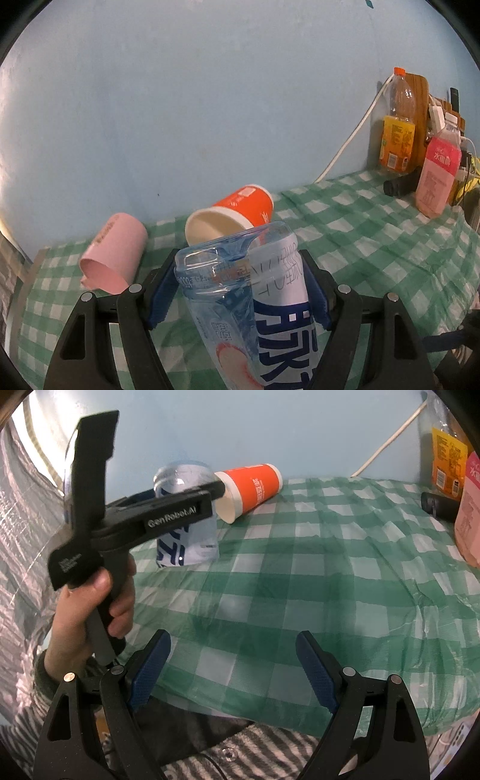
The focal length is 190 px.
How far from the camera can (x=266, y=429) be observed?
0.823 ft

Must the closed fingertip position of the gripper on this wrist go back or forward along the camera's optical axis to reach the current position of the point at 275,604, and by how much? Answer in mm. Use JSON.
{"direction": "forward", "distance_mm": 42}

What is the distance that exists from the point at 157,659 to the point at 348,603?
15.5 cm

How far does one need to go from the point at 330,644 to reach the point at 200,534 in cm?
15.0

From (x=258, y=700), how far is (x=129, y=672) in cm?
10.0

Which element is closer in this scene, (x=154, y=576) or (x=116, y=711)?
(x=116, y=711)

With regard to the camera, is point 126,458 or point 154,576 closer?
point 154,576

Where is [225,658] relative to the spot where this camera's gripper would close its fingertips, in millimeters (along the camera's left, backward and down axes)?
(8, -26, 29)

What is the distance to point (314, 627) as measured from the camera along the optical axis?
14.2cm

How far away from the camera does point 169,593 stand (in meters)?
0.237

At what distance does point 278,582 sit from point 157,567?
20.3 centimetres

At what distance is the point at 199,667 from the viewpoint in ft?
0.520

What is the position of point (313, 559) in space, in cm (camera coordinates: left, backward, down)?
(-8.6, -18.5, -2.8)

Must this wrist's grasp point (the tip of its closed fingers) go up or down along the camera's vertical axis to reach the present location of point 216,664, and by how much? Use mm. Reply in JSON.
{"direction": "down", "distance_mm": 34}

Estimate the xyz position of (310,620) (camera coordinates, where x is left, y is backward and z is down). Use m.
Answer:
(-0.066, -0.148, 0.030)

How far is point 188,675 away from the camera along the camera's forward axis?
0.158 meters

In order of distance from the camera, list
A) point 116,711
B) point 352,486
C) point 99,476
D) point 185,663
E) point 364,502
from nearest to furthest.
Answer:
1. point 116,711
2. point 99,476
3. point 185,663
4. point 364,502
5. point 352,486

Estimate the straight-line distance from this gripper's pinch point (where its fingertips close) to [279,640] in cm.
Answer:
4.4

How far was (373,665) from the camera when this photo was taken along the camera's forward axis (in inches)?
3.98

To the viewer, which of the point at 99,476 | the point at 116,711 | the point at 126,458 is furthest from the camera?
the point at 126,458

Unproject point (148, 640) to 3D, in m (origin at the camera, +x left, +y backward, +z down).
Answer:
(0.103, -0.201, 0.066)

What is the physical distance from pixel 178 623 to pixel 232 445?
348 millimetres

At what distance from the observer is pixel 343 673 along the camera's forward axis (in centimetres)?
6.8

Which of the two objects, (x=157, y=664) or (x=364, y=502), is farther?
(x=364, y=502)

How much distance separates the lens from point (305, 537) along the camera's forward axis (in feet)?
0.688

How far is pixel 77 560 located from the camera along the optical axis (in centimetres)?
7.6

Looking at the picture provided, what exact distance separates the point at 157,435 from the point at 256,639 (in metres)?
0.468
